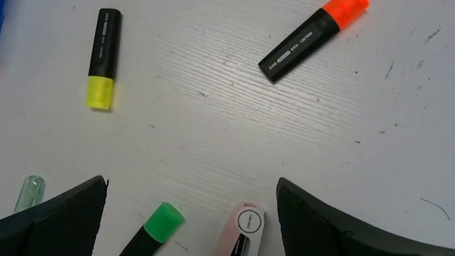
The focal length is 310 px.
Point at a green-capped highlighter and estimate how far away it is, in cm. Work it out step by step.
Location: (165, 220)
Opposite edges: (133, 237), (152, 254)
Apparent span = sqrt((152 - 133)^2 + (254 - 237)^2) = 25 px
Real span ≈ 2.6 cm
Distance = focal length * real span / apparent span = 310 * 2.6 / 25 = 32.2 cm
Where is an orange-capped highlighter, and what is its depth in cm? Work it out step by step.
Location: (342, 10)
Opposite edges: (304, 22), (322, 44)
Apparent span = sqrt((322 - 304)^2 + (44 - 22)^2) = 28 px
Real span ≈ 2.6 cm
Distance = focal length * real span / apparent span = 310 * 2.6 / 28 = 28.8 cm
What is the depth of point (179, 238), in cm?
31.5
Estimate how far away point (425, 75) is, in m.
0.267
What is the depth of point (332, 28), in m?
0.270
